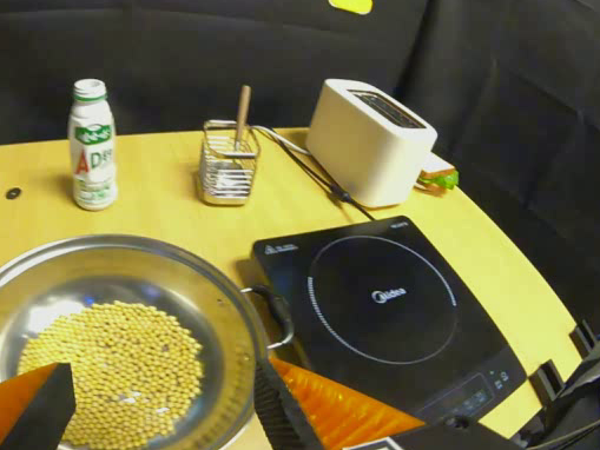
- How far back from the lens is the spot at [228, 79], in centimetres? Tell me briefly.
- The depth of the spot at [228, 79] is 72.7 centimetres.
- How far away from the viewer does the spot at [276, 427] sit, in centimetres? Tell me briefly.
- The range from the camera to the spot at [276, 427] is 11.6 centimetres.
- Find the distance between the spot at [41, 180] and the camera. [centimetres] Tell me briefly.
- The spot at [41, 180] sits 49.2 centimetres from the camera.
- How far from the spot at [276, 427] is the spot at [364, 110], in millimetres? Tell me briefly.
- Taking depth into account, the spot at [364, 110] and the spot at [276, 427] are 590 millimetres apart.
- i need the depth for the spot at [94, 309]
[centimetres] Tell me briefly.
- Looking through the camera, the spot at [94, 309] is about 36.2 centimetres away.
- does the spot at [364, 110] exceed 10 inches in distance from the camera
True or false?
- True
